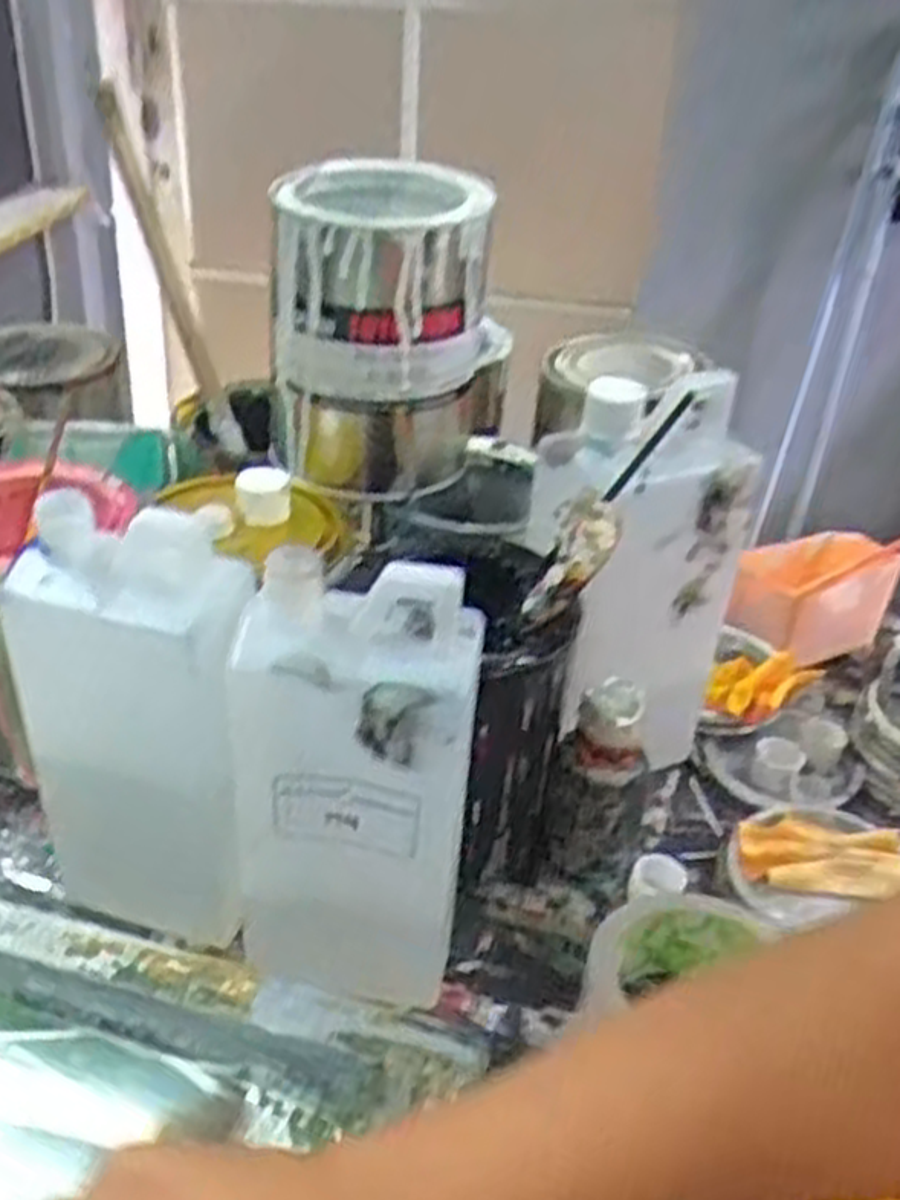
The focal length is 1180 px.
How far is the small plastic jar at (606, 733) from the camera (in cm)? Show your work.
Endpoints: (614, 678), (617, 788)
Actual size ≈ 5.3 cm
Size in the image = √((617 − 614)² + (788 − 678)²) = 110 px
Depth = focal length × actual size ÷ size in the image = 1180 × 5.3 ÷ 110 = 56.9 cm
